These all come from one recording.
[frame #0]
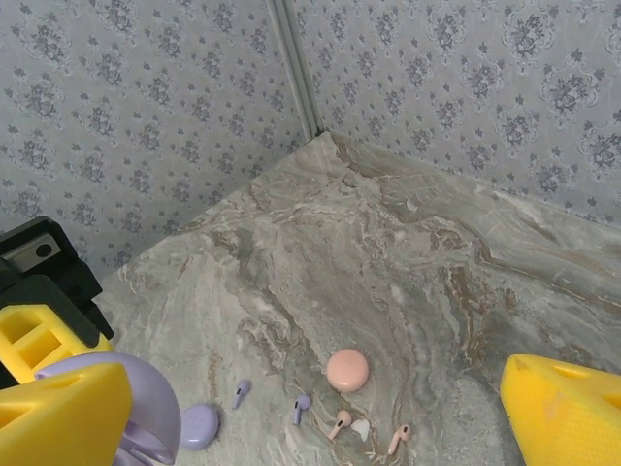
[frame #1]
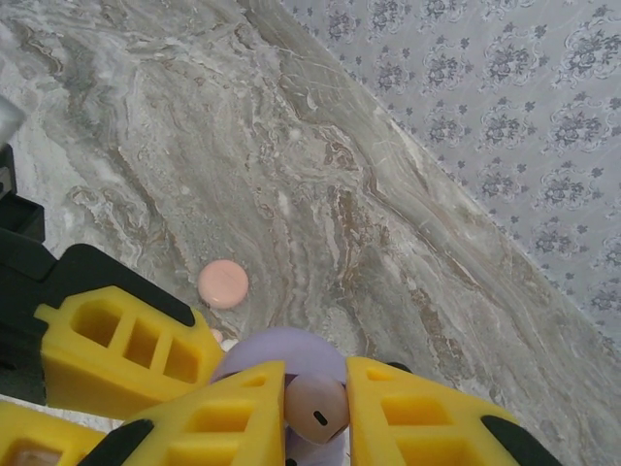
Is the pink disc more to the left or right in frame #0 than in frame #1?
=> right
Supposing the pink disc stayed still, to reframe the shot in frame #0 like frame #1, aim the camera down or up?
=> down
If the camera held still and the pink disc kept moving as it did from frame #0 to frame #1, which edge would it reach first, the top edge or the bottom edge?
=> the top edge
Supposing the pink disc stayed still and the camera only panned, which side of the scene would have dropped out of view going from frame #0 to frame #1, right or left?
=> left
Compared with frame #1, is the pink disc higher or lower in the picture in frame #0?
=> lower
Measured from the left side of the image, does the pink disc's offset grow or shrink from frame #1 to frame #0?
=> grow
